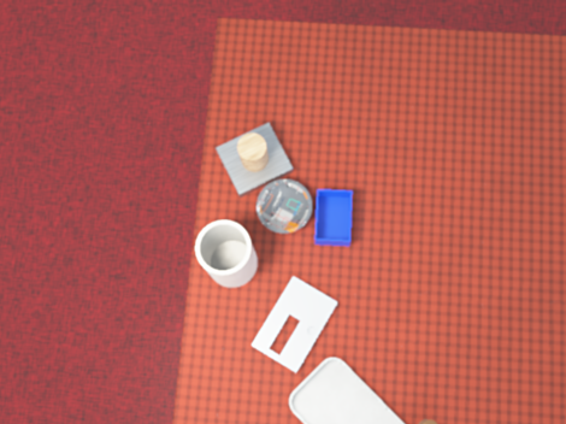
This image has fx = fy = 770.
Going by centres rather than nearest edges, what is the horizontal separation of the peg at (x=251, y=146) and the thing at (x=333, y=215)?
15.3 cm
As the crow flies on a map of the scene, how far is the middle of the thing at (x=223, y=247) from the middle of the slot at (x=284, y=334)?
13.6 cm
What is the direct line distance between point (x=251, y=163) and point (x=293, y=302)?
21.6 cm
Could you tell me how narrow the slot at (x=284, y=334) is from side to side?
2.0 cm
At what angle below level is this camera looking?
75 degrees
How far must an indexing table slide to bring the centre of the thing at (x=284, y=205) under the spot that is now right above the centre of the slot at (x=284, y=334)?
19.2 cm
